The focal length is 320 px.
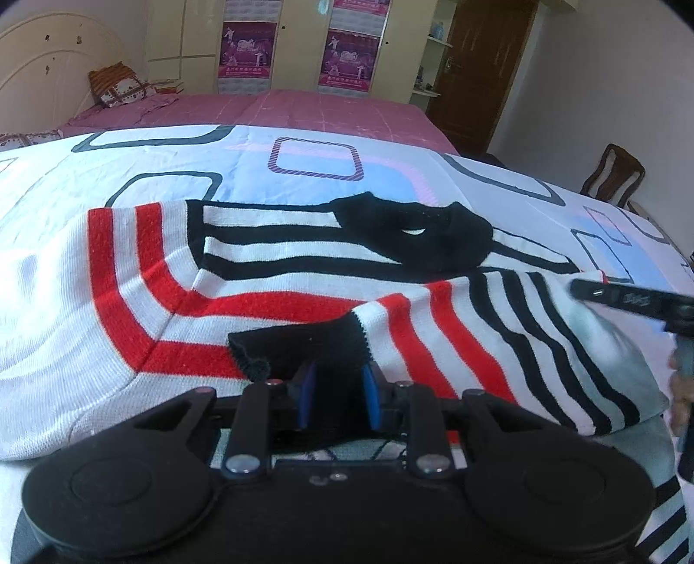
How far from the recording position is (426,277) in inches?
9.00

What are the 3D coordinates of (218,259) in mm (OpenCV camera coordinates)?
(-81, -23, 205)

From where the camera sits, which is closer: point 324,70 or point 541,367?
point 541,367

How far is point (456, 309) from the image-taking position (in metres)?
0.206

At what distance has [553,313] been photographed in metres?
0.226

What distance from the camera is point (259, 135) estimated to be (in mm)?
384

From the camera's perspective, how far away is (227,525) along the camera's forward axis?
0.042 metres

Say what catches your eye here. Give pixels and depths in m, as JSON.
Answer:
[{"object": "black cuff", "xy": [303, 347], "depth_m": 0.154}, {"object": "sweater", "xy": [278, 269], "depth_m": 0.209}, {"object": "bedsheet", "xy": [303, 143], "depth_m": 0.382}]

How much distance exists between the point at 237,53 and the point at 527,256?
2374 mm

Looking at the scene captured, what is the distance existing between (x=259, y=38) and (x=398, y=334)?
2.404 metres

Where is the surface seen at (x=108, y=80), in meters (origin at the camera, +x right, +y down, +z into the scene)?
(-1.219, -1.126, 1.076)

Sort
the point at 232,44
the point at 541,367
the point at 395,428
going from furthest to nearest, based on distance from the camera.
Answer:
the point at 232,44 → the point at 541,367 → the point at 395,428

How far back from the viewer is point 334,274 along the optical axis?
21.4 cm

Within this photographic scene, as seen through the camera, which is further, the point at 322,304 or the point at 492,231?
the point at 492,231

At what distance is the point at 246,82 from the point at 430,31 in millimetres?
1539

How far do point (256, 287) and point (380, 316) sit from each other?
0.076 meters

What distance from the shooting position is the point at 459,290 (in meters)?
0.214

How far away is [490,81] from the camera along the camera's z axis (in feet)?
7.853
